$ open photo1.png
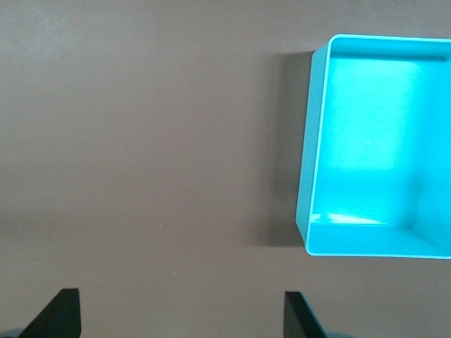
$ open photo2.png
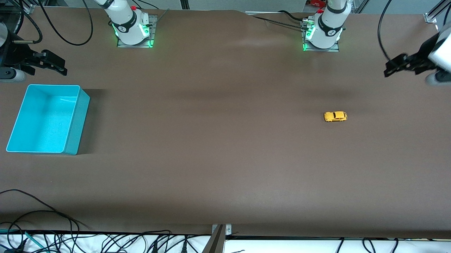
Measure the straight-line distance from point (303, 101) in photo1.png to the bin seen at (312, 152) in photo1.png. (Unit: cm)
9.1
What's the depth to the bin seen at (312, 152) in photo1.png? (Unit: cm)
56.0
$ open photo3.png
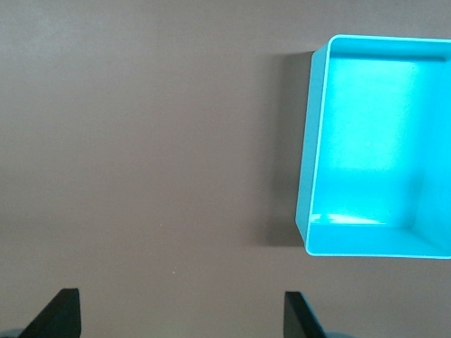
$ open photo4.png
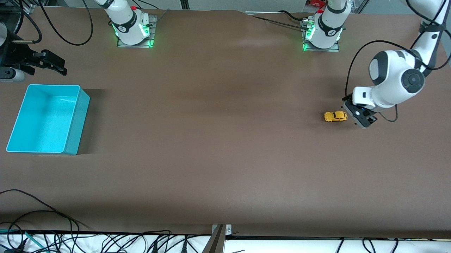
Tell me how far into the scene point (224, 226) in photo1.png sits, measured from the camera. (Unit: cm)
63.5
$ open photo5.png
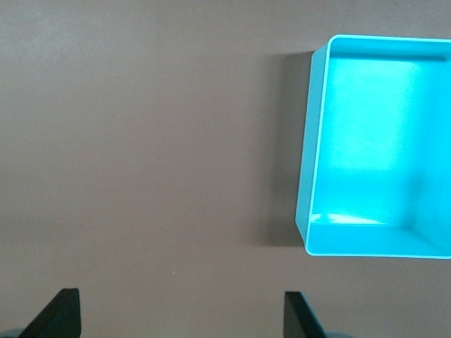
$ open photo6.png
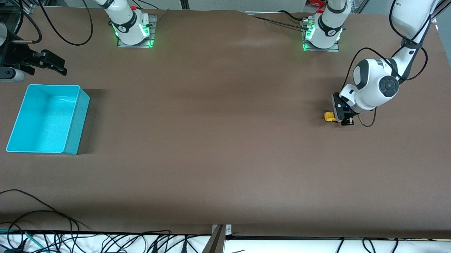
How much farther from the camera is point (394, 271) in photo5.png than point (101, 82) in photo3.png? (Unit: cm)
11.7
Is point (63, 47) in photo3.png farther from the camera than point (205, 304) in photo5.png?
No
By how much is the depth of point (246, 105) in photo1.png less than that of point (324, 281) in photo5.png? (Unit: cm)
8.9
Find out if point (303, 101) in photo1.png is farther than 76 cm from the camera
No
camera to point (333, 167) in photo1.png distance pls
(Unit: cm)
62.2
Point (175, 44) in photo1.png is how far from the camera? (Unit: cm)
55.5
